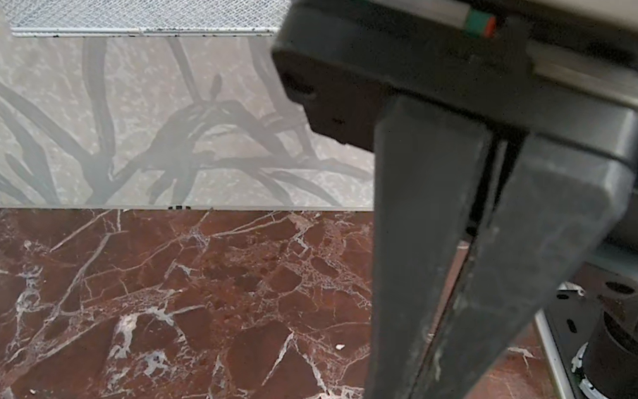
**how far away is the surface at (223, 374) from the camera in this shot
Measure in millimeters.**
About 390 millimeters.

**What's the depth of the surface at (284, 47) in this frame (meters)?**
I'd say 0.097 meters.

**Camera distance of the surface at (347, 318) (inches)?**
17.0 inches or so.

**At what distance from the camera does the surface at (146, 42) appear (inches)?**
The surface at (146, 42) sits about 22.9 inches away.

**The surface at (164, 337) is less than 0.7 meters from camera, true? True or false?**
True

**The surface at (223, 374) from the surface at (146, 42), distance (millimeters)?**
Best guess: 368 millimeters.

